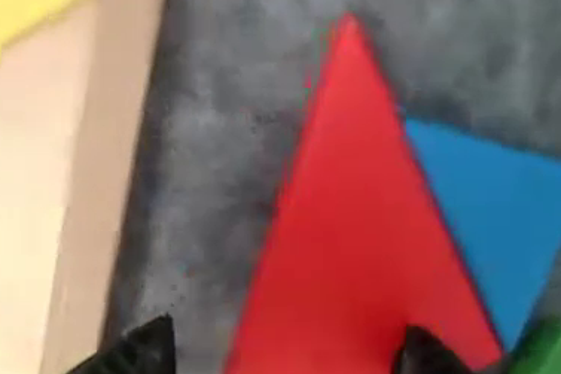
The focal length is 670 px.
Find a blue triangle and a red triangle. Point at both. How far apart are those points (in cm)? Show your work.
Blue triangle: at (511, 204), depth ~ 11.2 cm
Red triangle: at (359, 264), depth ~ 11.2 cm
Difference in the image plane ~ 2.7 cm
Depth difference = 11.2 - 11.2 = 0.0 cm
Distance = sqrt(difference in the image plane**2 + depth difference**2) = sqrt(2.7**2 + 0.0**2) = 2.7 cm
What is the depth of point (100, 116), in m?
0.107
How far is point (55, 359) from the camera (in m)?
0.120
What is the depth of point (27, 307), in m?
0.123
